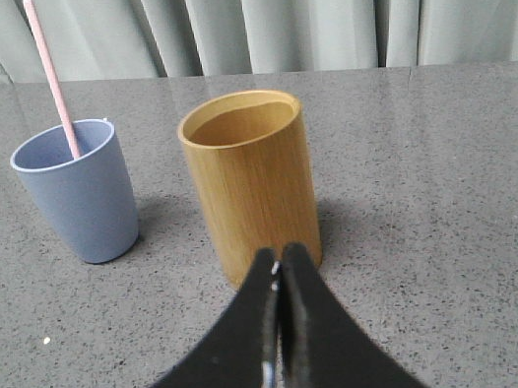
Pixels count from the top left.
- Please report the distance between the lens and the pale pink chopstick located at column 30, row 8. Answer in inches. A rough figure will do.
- 15in
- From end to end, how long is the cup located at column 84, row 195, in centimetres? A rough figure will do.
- 12cm
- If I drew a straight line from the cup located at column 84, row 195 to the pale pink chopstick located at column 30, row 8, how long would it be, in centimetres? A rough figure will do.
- 16cm
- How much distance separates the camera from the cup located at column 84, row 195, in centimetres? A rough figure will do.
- 37cm
